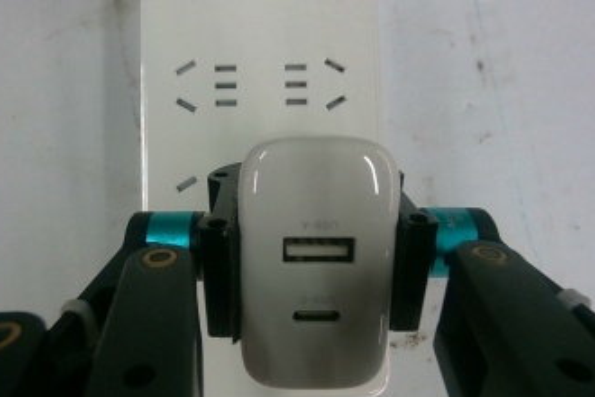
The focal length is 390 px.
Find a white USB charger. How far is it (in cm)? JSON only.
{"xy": [321, 361], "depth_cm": 8.9}
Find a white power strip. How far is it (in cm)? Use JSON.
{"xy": [256, 55], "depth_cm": 14.2}
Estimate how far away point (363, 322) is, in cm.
8.7
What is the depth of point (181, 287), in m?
0.07
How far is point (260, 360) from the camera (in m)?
0.09
